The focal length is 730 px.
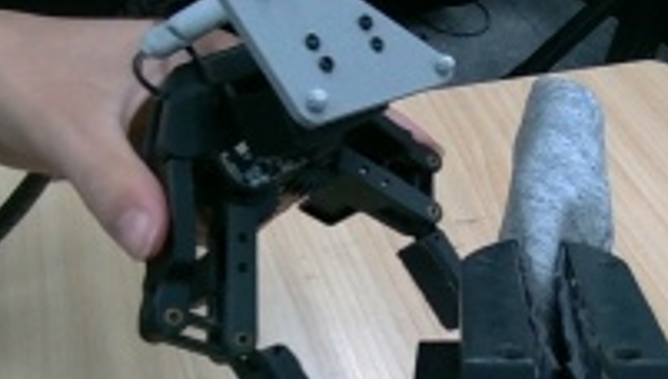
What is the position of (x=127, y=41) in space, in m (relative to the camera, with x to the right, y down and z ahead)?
(-0.067, -0.049, 0.267)

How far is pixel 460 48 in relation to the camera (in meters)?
1.65

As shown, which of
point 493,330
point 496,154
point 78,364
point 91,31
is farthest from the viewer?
point 496,154

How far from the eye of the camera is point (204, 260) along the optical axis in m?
0.24

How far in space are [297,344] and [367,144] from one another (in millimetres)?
186

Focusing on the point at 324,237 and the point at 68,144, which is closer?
the point at 68,144

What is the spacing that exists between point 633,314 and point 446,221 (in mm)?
427

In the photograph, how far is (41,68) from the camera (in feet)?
0.87

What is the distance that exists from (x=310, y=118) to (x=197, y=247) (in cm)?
6.4

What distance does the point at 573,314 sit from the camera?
3.48 inches

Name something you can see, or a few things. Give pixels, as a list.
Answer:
- grey cloth (556, 184)

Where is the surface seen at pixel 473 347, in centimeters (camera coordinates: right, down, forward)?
(1.5, 1.7, 7.8)

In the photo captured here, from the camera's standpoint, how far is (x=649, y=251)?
485 mm

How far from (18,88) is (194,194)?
0.233 feet

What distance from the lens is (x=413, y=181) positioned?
11.35 inches

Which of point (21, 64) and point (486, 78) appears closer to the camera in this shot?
point (21, 64)

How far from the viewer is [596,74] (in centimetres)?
64.3

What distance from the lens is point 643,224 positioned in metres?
0.51
